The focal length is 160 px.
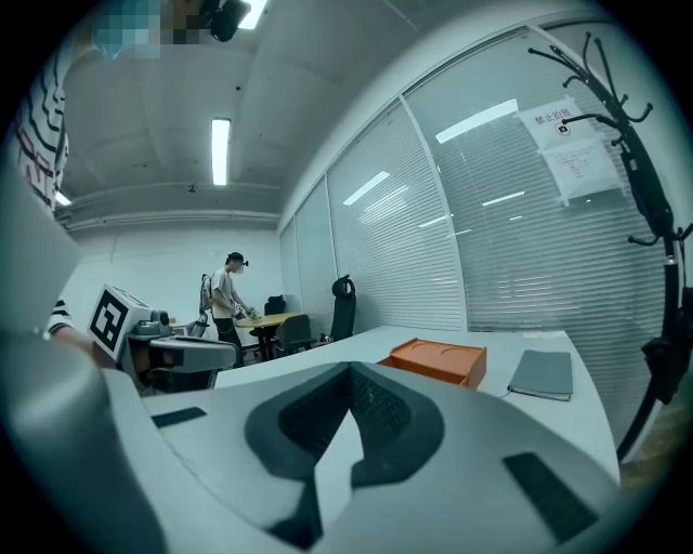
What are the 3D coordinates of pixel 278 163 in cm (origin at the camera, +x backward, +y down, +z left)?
(-269.0, -232.7, 137.0)

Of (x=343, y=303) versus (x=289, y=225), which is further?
(x=289, y=225)

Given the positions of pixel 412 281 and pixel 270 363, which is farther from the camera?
pixel 412 281

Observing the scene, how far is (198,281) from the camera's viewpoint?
2550 millimetres

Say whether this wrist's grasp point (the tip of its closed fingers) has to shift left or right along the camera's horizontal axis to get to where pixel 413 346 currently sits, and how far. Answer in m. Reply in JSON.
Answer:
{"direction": "right", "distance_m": 0.220}

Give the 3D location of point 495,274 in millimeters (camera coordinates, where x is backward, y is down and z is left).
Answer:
(-585, -30, -660)

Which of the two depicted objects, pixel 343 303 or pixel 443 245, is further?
pixel 343 303

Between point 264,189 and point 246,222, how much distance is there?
82.1cm

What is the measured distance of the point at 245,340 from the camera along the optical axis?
2.916 m

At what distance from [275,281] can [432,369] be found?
3498 millimetres

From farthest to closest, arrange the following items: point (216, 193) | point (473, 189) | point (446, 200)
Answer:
point (216, 193) → point (446, 200) → point (473, 189)

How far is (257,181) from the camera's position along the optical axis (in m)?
3.004

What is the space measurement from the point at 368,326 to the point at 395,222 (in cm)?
82.1

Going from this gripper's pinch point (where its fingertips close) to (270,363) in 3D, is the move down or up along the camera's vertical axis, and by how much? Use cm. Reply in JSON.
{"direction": "down", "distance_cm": 32.6}

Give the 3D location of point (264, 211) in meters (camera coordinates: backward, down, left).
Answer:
(-3.269, -1.561, 1.865)

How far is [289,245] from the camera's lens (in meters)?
2.790

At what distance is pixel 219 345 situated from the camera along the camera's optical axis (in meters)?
0.155

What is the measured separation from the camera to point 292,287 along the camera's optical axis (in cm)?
278.6

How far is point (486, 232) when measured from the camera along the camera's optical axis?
0.597m

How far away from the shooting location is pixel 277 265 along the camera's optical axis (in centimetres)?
340.6

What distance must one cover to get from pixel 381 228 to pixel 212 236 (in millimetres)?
3476

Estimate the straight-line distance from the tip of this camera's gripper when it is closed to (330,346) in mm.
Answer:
778

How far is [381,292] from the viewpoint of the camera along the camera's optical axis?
1162 mm

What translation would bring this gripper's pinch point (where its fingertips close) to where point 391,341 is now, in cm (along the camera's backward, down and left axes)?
(-67.8, 25.3, -22.7)

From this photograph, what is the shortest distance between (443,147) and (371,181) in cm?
57.3

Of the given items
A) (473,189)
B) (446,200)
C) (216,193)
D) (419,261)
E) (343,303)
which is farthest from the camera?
(216,193)

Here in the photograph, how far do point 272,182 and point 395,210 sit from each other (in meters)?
3.452
